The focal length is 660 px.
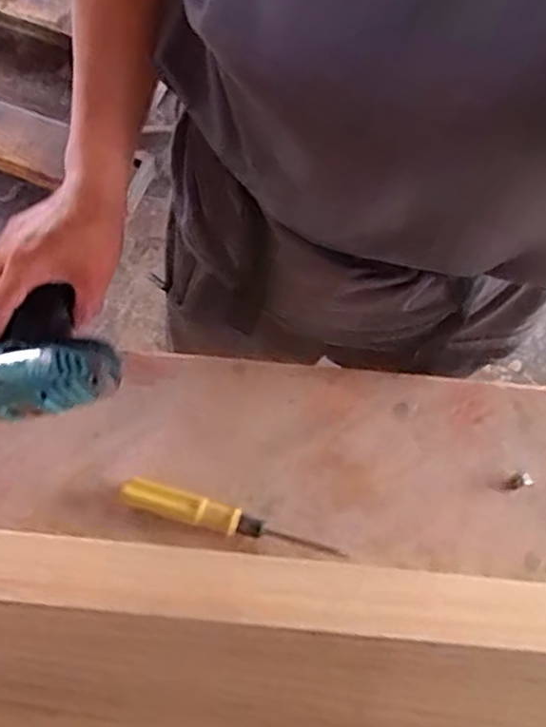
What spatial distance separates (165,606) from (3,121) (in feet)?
4.531

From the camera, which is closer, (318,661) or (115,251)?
(318,661)

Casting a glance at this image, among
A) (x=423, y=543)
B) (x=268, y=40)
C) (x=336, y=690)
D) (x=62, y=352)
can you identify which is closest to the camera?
(x=268, y=40)

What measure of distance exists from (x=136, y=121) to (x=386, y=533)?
0.388 meters

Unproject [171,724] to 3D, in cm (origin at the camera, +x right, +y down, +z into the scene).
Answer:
(-6.5, 23.4, 44.0)

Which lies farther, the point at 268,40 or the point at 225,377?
the point at 225,377

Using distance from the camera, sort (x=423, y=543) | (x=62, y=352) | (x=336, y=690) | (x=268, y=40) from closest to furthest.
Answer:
(x=268, y=40) → (x=336, y=690) → (x=62, y=352) → (x=423, y=543)

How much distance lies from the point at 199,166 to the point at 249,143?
13.8 cm

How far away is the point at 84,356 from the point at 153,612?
0.190 m

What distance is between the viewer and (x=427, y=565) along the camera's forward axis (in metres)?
0.547

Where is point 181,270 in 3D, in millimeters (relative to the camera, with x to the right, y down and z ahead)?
(-92, -95, 670)

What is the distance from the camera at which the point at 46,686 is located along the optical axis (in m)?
0.446

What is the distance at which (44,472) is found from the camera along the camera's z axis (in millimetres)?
564

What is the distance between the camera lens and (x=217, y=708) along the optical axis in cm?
44.4

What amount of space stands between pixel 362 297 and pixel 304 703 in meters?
0.278

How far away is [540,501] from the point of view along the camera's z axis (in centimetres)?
57.2

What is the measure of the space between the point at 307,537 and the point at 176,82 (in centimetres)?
36.7

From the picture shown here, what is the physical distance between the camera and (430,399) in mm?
606

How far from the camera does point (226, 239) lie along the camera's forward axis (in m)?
0.524

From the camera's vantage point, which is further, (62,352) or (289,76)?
(62,352)

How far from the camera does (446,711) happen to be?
454 millimetres

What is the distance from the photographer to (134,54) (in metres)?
0.485

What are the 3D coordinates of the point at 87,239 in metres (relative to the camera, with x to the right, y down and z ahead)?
(-0.141, -0.095, 0.509)
